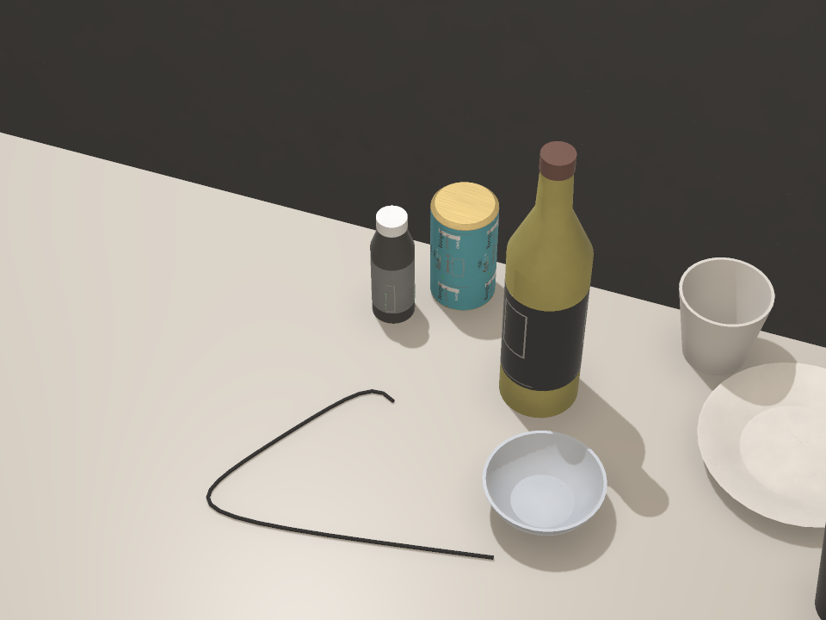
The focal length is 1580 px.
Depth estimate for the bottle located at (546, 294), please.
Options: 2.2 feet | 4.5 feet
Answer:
4.5 feet
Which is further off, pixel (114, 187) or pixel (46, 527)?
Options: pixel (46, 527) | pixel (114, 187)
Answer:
pixel (114, 187)
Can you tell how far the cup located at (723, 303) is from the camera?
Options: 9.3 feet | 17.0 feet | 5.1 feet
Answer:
5.1 feet
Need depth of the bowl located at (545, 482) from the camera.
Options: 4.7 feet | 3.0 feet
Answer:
4.7 feet
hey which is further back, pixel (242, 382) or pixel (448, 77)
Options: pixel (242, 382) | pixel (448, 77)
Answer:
pixel (448, 77)
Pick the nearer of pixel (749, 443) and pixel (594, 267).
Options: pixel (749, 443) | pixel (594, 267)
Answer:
pixel (749, 443)
